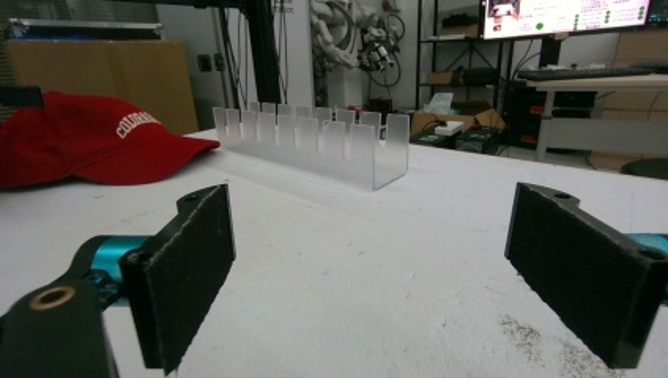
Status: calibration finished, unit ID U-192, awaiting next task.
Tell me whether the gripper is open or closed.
Open
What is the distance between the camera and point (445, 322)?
18.0 cm
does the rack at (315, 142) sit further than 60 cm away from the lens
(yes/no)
no
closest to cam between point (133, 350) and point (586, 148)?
point (133, 350)
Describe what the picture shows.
A robot gripper's two black fingers are spread over a white table holding a red cap and a clear slotted rack, with a cluttered lab behind it.
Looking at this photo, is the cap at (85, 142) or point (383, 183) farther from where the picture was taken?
the cap at (85, 142)
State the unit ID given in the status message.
The unit ID is U-192.
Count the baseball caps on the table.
One
